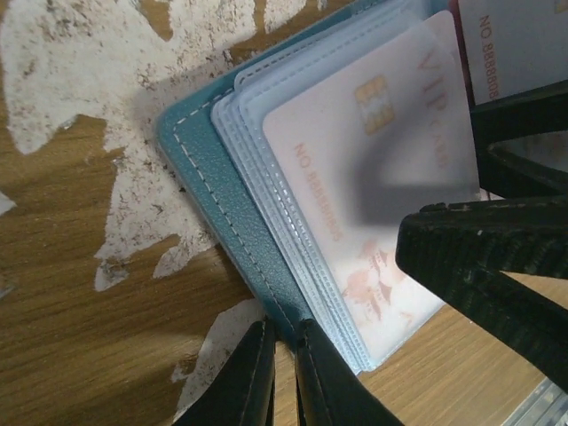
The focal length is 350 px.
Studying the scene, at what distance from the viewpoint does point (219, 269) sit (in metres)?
0.085

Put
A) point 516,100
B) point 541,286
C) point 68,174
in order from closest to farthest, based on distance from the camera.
1. point 68,174
2. point 516,100
3. point 541,286

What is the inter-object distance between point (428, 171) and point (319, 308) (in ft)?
0.152

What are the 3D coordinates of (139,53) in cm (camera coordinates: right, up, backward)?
(-2.7, 3.1, -6.5)

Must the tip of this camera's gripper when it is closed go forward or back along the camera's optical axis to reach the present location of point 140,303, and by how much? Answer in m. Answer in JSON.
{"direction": "back", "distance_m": 0.019}

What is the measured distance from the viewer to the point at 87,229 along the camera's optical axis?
0.219 ft

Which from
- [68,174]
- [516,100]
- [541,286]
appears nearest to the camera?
[68,174]

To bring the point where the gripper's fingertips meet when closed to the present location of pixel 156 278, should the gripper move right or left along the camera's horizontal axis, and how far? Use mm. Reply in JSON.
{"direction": "left", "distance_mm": 29}

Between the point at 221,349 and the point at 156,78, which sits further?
the point at 221,349

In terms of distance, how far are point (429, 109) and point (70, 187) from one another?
0.082m

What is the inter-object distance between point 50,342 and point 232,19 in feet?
0.246

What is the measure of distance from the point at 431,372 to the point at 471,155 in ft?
0.352

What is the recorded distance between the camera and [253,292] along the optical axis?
0.087 metres

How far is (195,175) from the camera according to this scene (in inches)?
2.75

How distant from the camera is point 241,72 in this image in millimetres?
69

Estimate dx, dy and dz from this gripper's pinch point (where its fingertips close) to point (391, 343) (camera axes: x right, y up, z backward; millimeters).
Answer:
(33, -5, -11)

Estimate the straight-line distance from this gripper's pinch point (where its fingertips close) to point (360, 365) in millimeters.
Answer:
27

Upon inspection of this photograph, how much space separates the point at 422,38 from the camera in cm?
8.1

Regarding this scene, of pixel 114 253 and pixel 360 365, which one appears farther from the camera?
pixel 360 365

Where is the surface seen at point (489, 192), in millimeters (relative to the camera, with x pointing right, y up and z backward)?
(63, 8, -106)

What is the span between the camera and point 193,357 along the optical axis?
8.6 cm

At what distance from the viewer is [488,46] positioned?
0.097 metres

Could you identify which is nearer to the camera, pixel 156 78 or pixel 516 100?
pixel 156 78

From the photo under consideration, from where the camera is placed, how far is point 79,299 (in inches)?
2.70

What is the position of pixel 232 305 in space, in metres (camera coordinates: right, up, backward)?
(-0.013, -0.023, -0.089)

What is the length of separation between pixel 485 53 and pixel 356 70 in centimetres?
5.1

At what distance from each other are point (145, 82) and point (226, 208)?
29mm
